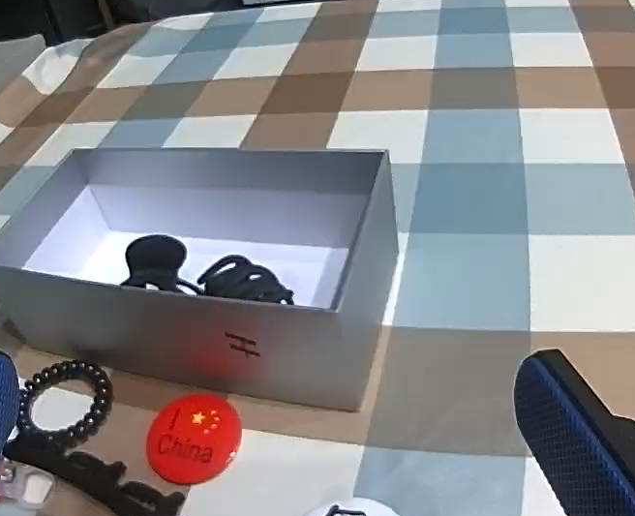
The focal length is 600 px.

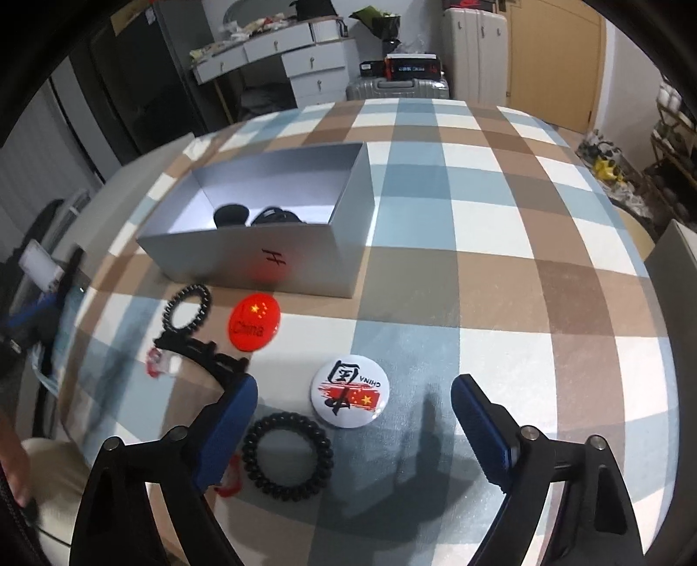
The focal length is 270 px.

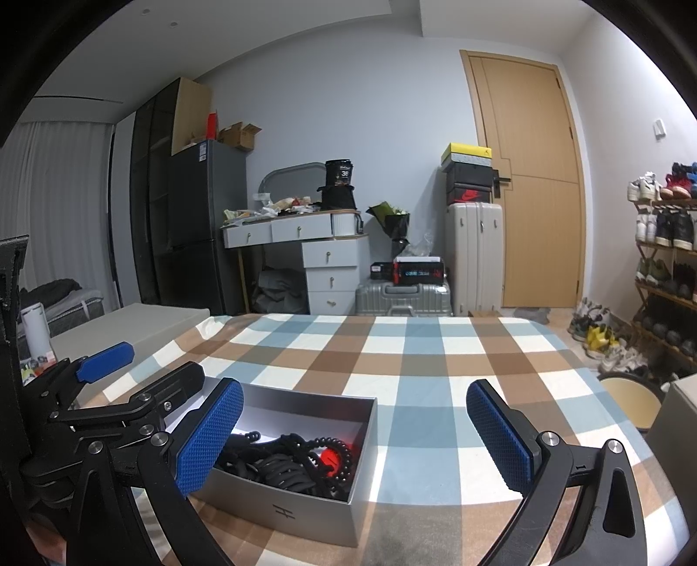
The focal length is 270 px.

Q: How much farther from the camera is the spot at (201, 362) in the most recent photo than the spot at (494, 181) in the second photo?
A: 15.8 centimeters
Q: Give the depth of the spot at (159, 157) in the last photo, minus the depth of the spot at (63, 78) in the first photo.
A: 107.2 centimeters
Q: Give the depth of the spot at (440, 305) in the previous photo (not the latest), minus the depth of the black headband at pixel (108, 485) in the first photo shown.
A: -5.8 centimeters
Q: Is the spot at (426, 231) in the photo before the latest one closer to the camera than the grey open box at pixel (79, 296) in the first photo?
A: Yes
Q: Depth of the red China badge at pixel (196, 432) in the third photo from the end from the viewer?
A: Around 24.0 centimeters
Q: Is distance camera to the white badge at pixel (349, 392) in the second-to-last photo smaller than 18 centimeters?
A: Yes
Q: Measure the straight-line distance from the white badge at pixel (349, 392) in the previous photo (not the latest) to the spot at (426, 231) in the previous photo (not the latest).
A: Around 13.3 centimeters
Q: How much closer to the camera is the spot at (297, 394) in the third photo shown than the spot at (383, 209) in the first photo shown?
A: 5.9 centimeters
